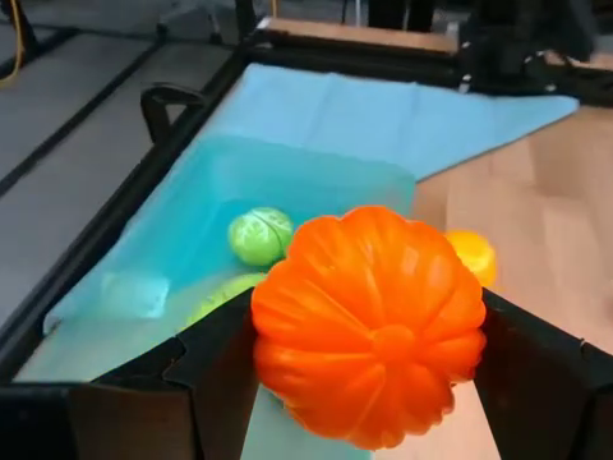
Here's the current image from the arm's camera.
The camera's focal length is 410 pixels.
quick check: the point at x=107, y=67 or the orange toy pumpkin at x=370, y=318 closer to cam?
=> orange toy pumpkin at x=370, y=318
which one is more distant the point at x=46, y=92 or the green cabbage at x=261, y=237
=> point at x=46, y=92
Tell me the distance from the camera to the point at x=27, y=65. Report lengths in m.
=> 2.410
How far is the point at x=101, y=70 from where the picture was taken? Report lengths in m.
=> 2.376
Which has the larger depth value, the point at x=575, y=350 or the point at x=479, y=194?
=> point at x=479, y=194
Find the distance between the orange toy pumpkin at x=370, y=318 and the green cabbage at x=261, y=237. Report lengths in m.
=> 0.249
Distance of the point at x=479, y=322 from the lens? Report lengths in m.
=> 0.086
